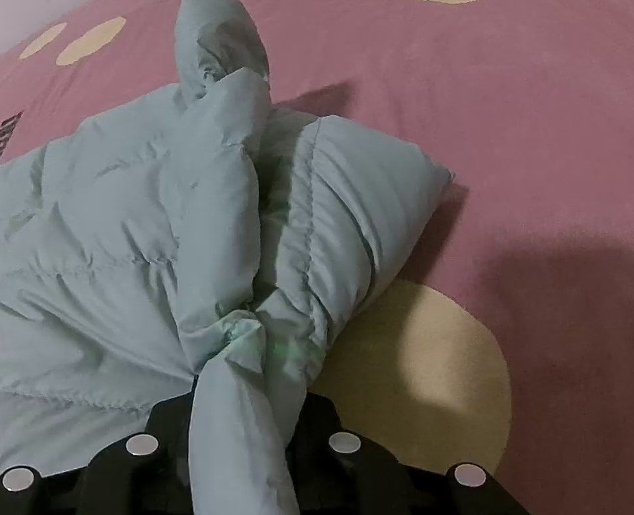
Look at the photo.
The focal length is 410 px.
Input: depth from camera for the surface at 104,129
A rough figure will do.
Output: About 18 cm
Input: depth from camera for the surface at 354,133
A rough figure will do.
Output: About 13 cm
Input: depth from camera for the surface at 201,337
A rough figure will do.
Output: About 10 cm
Input: depth from camera for the surface at 66,309
A rough figure will do.
Output: About 13 cm
Input: depth from camera for the surface at 422,325
A rough figure will do.
Output: About 12 cm
Input: depth from camera for the surface at 49,86
A rough figure will do.
Output: About 33 cm
